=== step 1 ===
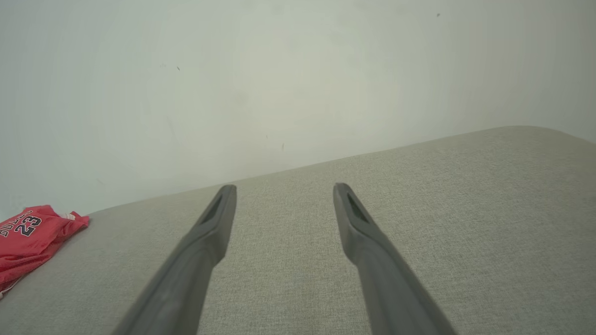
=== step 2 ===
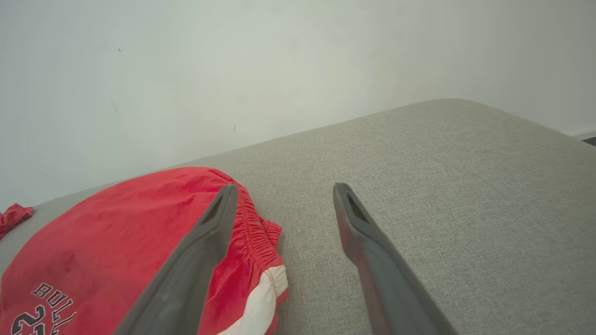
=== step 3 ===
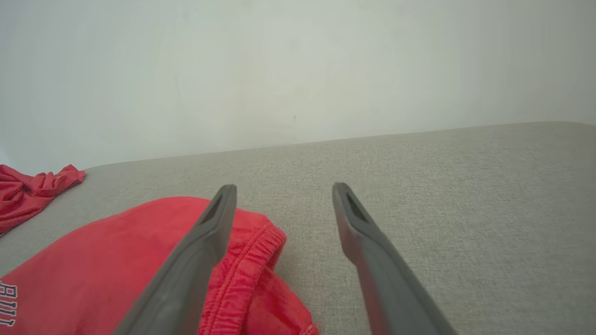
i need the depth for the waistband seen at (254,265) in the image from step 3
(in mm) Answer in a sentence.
It's 143 millimeters away.
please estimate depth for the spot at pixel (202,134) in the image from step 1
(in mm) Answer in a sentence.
I'd estimate 642 millimeters.
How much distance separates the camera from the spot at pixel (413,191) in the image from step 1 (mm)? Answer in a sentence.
The spot at pixel (413,191) in the image from step 1 sits about 305 millimeters away.
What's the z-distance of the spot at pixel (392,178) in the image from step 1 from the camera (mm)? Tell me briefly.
346 millimeters from the camera.
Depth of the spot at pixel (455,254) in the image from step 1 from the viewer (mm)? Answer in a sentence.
The depth is 210 millimeters.
